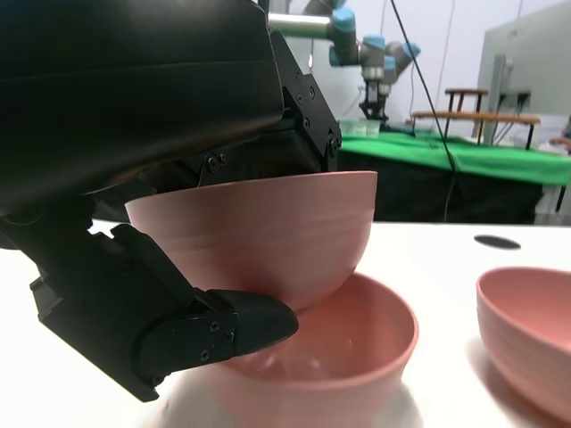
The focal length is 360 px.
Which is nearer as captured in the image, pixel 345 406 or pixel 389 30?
pixel 345 406

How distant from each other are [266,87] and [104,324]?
6.7 centimetres

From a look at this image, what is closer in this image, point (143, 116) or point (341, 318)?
point (143, 116)

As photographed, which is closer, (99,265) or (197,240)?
(99,265)

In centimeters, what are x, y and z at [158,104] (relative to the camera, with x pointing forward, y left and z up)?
(6.3, 2.4, 2.0)

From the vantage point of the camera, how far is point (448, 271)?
39.5 centimetres

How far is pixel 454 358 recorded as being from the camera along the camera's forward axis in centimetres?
24.5

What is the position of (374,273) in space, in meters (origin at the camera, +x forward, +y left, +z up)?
(0.383, -0.091, -0.064)

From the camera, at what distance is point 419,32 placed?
200.2cm

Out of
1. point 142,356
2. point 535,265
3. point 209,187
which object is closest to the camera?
point 142,356

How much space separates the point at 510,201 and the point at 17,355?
99.8 centimetres

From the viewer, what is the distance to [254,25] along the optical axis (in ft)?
0.256

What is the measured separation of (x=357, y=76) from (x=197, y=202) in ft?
6.714

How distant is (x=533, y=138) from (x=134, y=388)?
1.318 meters

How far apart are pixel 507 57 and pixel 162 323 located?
5.639 feet

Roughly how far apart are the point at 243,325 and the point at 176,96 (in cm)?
7.1

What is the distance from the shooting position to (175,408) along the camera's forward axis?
0.191 meters

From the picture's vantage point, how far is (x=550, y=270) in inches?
10.39

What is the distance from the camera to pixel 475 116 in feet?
3.350

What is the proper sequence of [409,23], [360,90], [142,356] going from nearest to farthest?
[142,356], [360,90], [409,23]

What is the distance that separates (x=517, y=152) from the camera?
95.3 centimetres

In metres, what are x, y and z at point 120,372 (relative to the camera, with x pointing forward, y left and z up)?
(0.087, 0.042, -0.040)

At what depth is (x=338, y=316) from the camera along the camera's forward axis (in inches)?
9.29
